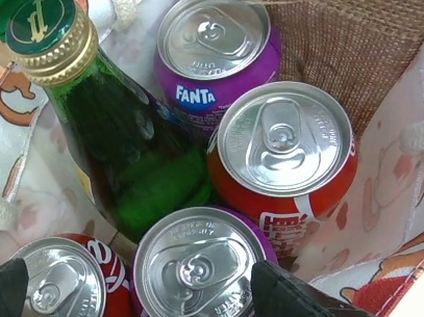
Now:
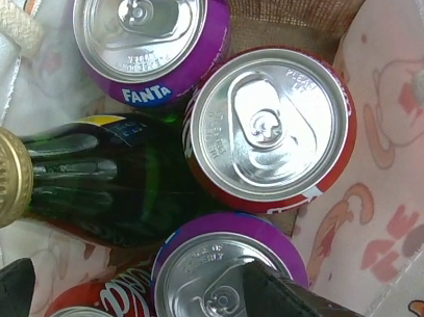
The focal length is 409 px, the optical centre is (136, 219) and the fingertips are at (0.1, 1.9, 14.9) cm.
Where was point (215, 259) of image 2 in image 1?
[205, 233]
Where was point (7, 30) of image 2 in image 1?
out of view
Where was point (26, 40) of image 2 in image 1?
[124, 11]
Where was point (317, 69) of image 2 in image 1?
[335, 110]
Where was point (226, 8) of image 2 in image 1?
[278, 57]
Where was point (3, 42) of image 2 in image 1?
[107, 5]
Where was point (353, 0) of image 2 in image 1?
[377, 93]
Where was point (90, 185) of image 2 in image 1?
[130, 128]
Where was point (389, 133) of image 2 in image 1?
[379, 199]
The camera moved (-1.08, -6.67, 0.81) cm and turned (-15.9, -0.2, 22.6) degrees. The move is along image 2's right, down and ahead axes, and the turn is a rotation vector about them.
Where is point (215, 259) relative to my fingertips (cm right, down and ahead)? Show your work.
Same point in image 1: (205, 233)
Lens distortion: small
Corrected for the turn = (205, 233) rotated by (15.9, 0.2, -22.6) degrees = (186, 91)
Disparity in y = 91 - 259 = -168 px
Pixels from centre = 91 - 219 = -128 px
Depth = (focal length * move down - pixels from centre * move ahead) / disparity = (409 * (-6.67) - (-128) * 0.81) / (-168) = (-2728.03 - (-103.68)) / (-168) = -2624.35 / (-168) = 15.6 cm
Right of the camera = (x - centre x) * depth / focal length = (215 - 136) * 15.6 / 409 = 3.0 cm
Down from the camera = (y - centre y) * depth / focal length = (259 - 219) * 15.6 / 409 = 1.5 cm
From the fingertips = (right, down, depth) - fingertips = (3.0, 1.5, 15.6) - (0.1, 1.9, 14.9) = (2.9, -0.4, 0.7) cm
Is that point where the fingertips would close? maybe
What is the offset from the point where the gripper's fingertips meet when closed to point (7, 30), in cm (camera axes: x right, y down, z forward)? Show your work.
Same point in image 1: out of view, so can't triangulate
Depth by eye: about 14.3 cm
Right of the camera = (x - centre x) * depth / focal length = (7 - 136) * 14.3 / 409 = -4.5 cm
Down from the camera = (y - centre y) * depth / focal length = (30 - 219) * 14.3 / 409 = -6.6 cm
From the fingertips = (right, down, depth) - fingertips = (-4.5, -6.6, 14.3) - (0.1, 1.9, 14.9) = (-4.6, -8.5, -0.6) cm
Is that point where the fingertips would close? no
